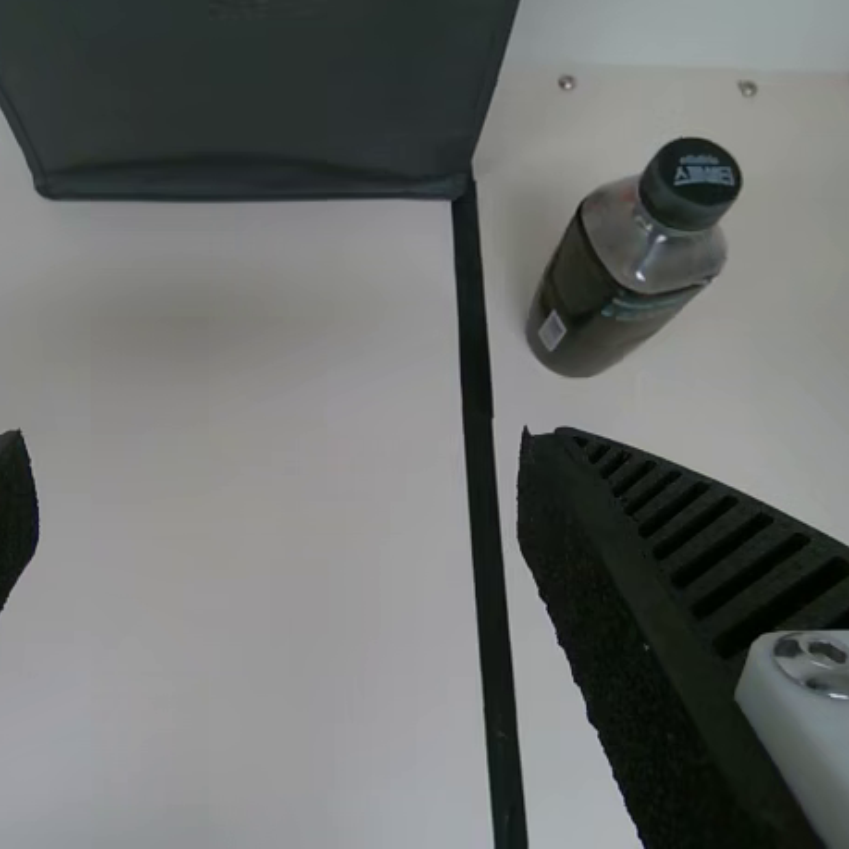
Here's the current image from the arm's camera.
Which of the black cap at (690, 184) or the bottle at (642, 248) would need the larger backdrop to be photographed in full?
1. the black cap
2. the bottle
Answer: 2. the bottle
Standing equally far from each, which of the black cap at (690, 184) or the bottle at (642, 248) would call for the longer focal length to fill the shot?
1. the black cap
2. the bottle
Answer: 1. the black cap
